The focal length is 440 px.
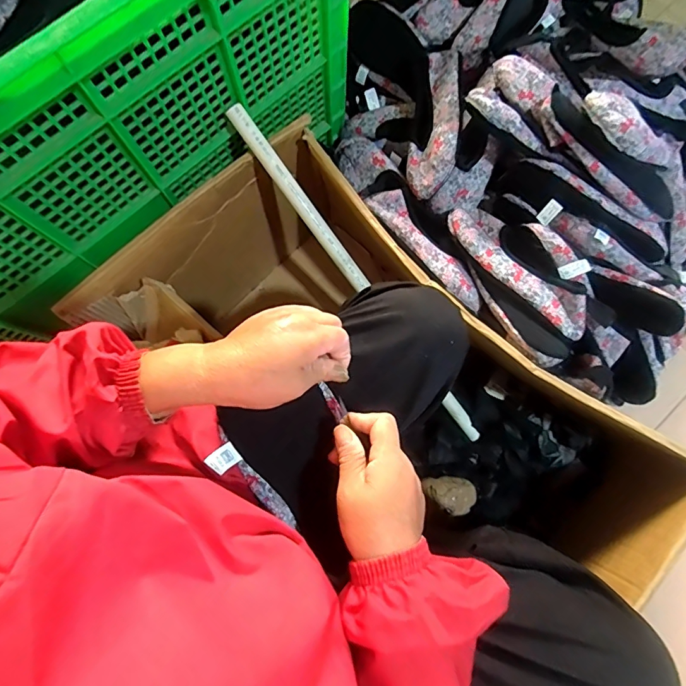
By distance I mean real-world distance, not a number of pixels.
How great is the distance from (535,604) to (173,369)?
16.32 inches

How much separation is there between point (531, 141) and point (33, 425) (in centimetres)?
68.1

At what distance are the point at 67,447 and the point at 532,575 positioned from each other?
46.1 centimetres

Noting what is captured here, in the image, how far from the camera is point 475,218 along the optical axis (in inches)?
26.86

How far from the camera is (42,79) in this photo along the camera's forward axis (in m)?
0.395

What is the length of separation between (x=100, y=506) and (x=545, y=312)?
57.2 cm

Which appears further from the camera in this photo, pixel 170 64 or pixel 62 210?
pixel 62 210

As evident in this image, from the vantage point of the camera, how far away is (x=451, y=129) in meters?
0.684

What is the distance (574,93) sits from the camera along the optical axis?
0.697 metres

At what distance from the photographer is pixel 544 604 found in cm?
43.8

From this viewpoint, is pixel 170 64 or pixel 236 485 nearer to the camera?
pixel 236 485

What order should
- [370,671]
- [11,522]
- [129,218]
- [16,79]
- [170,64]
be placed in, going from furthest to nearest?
[129,218], [170,64], [16,79], [370,671], [11,522]

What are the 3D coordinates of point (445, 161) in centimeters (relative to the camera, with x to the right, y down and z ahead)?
(15.8, -28.0, 67.8)

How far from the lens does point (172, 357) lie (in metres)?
0.334

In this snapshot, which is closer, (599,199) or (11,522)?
(11,522)

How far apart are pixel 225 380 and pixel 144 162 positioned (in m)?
0.384

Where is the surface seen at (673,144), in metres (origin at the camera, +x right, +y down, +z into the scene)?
(0.514, -0.309, 0.686)

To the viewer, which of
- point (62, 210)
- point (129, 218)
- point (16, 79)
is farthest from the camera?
point (129, 218)

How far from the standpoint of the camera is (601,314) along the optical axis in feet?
2.088

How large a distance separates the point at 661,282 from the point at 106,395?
69.5 centimetres

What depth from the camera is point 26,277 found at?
0.569 metres

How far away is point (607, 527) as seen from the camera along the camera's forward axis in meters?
0.667

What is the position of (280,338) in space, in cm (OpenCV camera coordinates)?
(-4.9, -0.4, 34.3)
